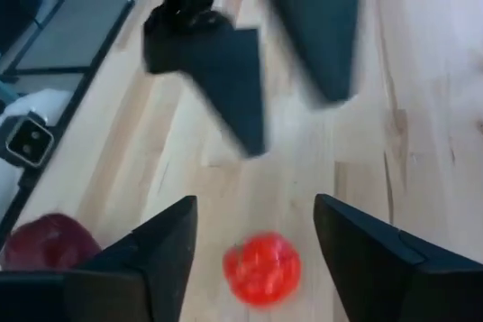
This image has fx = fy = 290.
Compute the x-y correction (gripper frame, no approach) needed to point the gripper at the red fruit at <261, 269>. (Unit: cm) 0.7cm to the right; 7.6cm down
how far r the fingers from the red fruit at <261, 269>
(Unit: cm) 9.5cm
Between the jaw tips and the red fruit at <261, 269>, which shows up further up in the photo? the jaw tips
